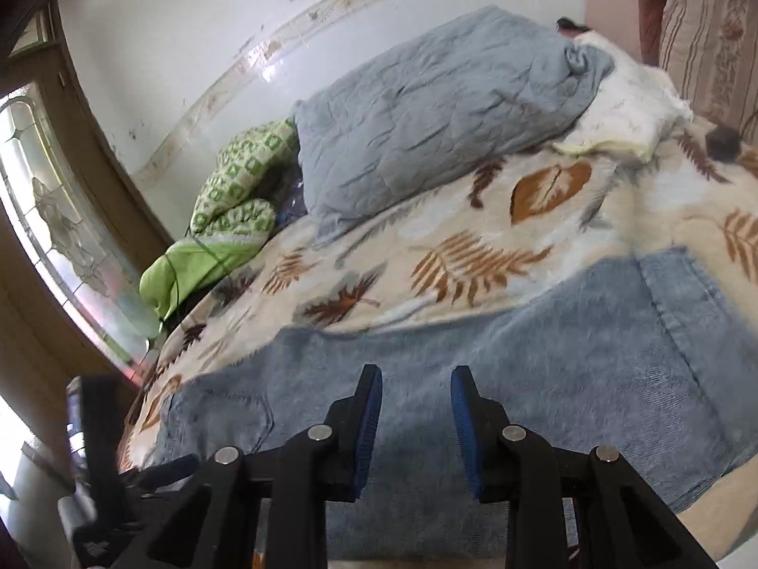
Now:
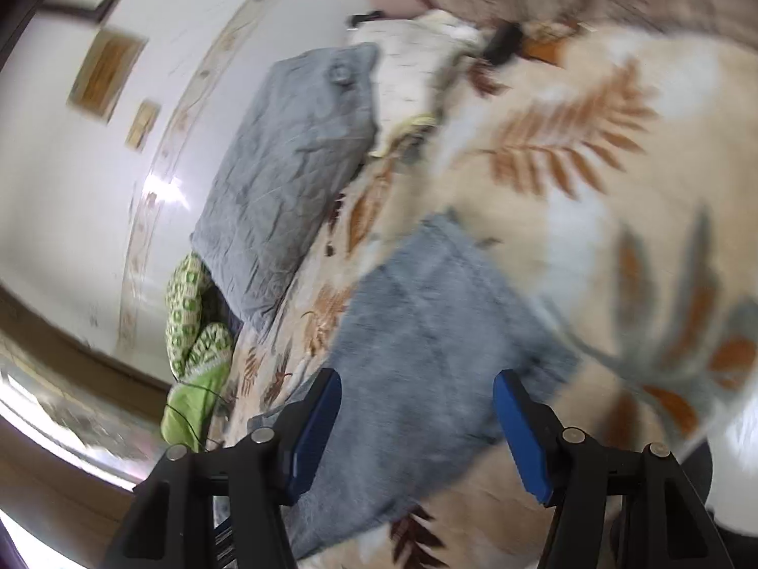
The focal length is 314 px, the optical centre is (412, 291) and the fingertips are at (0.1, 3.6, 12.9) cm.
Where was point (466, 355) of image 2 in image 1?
[721, 389]
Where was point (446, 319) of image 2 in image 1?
[701, 350]
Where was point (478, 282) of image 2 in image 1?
[732, 331]
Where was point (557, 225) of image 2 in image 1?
out of view
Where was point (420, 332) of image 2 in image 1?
[675, 348]
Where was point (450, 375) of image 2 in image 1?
[707, 404]
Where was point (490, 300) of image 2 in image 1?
[743, 351]
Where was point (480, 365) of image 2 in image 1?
[735, 406]
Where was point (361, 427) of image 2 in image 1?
[600, 422]
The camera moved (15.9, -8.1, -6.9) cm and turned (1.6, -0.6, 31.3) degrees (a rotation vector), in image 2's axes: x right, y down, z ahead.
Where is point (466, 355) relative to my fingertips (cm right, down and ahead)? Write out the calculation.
Match in image 1: (721, 389)
Lens distortion: too large to triangulate
Depth by eye ≈ 17.8 cm
Right of the camera = (x − centre x) × depth / focal length = (466 − 412) × 17.8 / 314 = 3.1 cm
Down from the camera = (y − centre y) × depth / focal length = (355 − 291) × 17.8 / 314 = 3.6 cm
Offset = (right, down, depth) − fingertips = (3.1, 3.6, 17.8) − (0.1, 3.6, 12.9) = (3.0, 0.0, 4.9) cm
Between the fingers? no
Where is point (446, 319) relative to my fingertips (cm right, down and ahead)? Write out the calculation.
Match in image 1: (701, 350)
Lens distortion: too large to triangulate
Depth by eye ≈ 20.2 cm
Right of the camera = (x − centre x) × depth / focal length = (446 − 412) × 20.2 / 314 = 2.2 cm
Down from the camera = (y − centre y) × depth / focal length = (319 − 291) × 20.2 / 314 = 1.8 cm
Offset = (right, down, depth) − fingertips = (2.2, 1.8, 20.2) − (0.1, 3.6, 12.9) = (2.1, -1.8, 7.3) cm
Between the fingers? no
